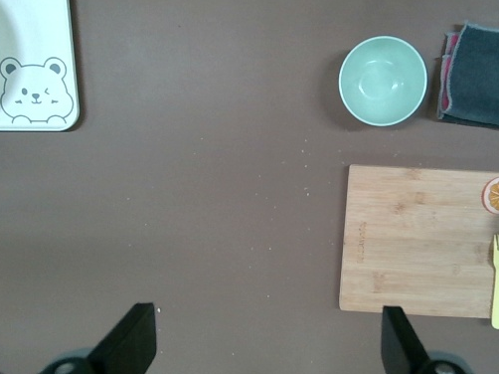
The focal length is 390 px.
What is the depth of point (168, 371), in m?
0.668
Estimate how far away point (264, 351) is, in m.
0.655
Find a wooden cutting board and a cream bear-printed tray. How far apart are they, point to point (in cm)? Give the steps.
Wooden cutting board: at (419, 228), depth ≈ 59.2 cm
Cream bear-printed tray: at (31, 93), depth ≈ 58.9 cm
Difference across the image ≈ 63.5 cm
Depth difference = 59.2 - 58.9 = 0.3 cm
Total distance = √(difference across the image² + depth difference²) = √(63.5² + 0.3²) = 63.5 cm
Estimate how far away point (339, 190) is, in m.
0.602
